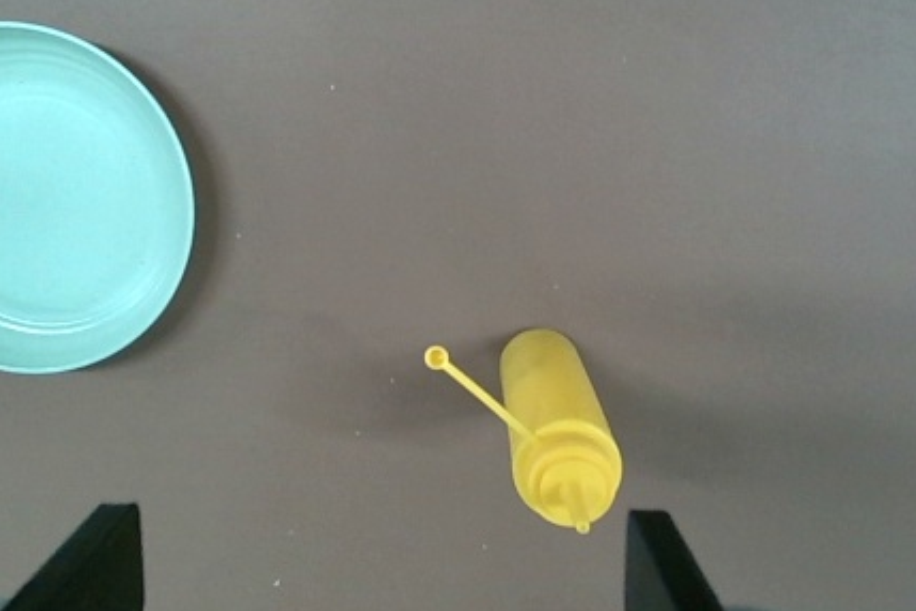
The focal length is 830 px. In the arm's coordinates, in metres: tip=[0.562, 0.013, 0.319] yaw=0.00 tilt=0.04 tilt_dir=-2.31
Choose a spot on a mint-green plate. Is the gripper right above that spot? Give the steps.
Mint-green plate: at (20, 189)
Going straight down, the gripper lands at: (436, 248)
Gap right in the image ~ -0.241 m
Gap up in the image ~ 0.037 m
Image right, in the arm's axes = (cos(yaw), sin(yaw)) = (cos(0.00), sin(0.00)) = (1.000, 0.000)
Image up, in the arm's axes = (-sin(yaw), cos(yaw)) = (0.000, 1.000)
Move = gap right * image right + gap up * image up = -0.241 * (1.000, 0.000) + 0.037 * (0.000, 1.000) = (-0.241, 0.037) m
Target = tip + move = (0.562, 0.013) + (-0.241, 0.037) = (0.321, 0.050) m
Distance to move = sqrt((-0.241)**2 + 0.037**2) = 0.244 m
Lined up (within 0.02 m)? 0.244 >= 0.02, so no
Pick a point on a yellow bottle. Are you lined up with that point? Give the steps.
Yellow bottle: at (564, 456)
Going straight down, the gripper lands at: (436, 248)
Gap right in the image ~ 0.057 m
Gap up in the image ~ -0.062 m
Image right, in the arm's axes = (cos(yaw), sin(yaw)) = (cos(0.00), sin(0.00)) = (1.000, 0.000)
Image up, in the arm's axes = (-sin(yaw), cos(yaw)) = (0.000, 1.000)
Move = gap right * image right + gap up * image up = 0.057 * (1.000, 0.000) + (-0.062) * (0.000, 1.000) = (0.057, -0.062) m
Target = tip + move = (0.562, 0.013) + (0.057, -0.062) = (0.619, -0.049) m
Distance to move = sqrt(0.057**2 + (-0.062)**2) = 0.084 m
Lined up (within 0.02 m)? 0.084 >= 0.02, so no
